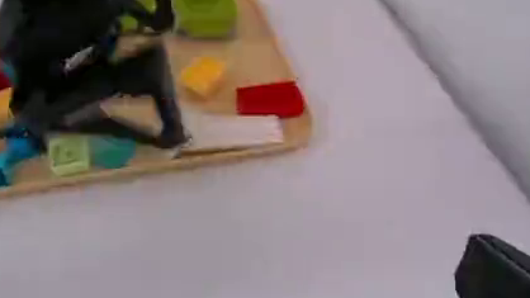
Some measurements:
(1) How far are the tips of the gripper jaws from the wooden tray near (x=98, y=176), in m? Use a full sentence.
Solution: The Euclidean distance from the gripper fingertips to the wooden tray near (x=98, y=176) is 0.367 metres.
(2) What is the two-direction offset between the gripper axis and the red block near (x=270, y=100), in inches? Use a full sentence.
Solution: To center the red block near (x=270, y=100) on the tool axis, the gripper moves 1.8 inches right and 6.3 inches down.
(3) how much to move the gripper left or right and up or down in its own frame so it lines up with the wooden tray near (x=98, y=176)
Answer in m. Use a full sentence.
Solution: Aligning the claw with the wooden tray near (x=98, y=176) in the gripper's frame takes 0.113 metres left and 0.194 metres down.
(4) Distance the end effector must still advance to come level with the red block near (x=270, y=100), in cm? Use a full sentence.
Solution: Ignoring sideways offset, the red block near (x=270, y=100) is ahead of the fingertips along the tool axis by 37.1 centimetres.
